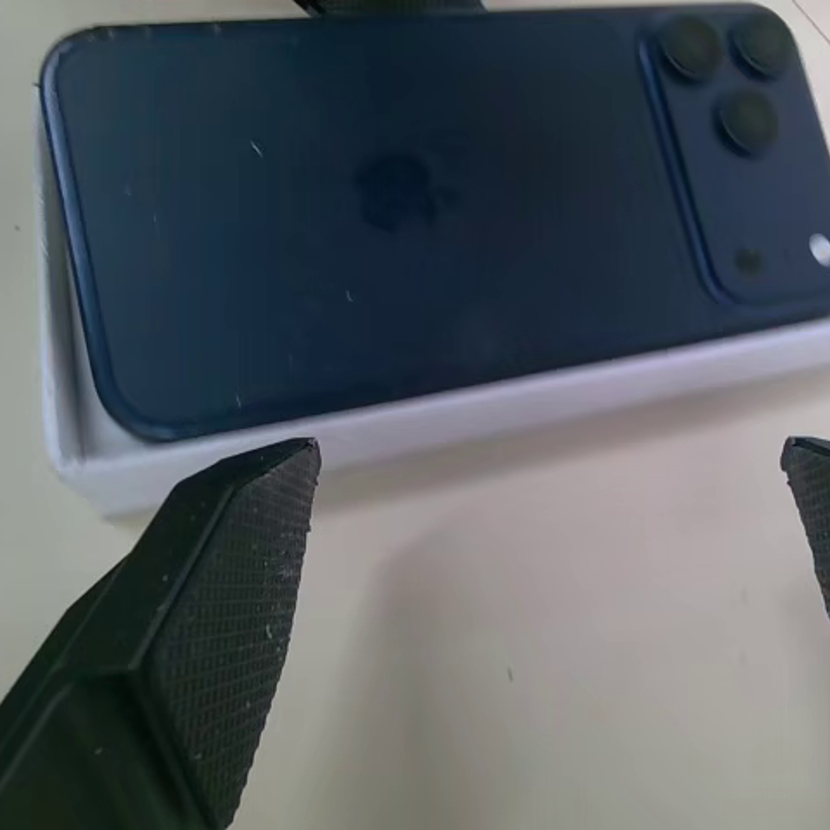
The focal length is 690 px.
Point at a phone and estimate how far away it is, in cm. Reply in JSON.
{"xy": [395, 211], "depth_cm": 13.2}
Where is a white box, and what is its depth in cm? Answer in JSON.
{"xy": [123, 474], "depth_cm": 11.9}
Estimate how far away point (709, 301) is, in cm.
15.0
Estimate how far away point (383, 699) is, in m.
0.121
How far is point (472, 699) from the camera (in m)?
0.125
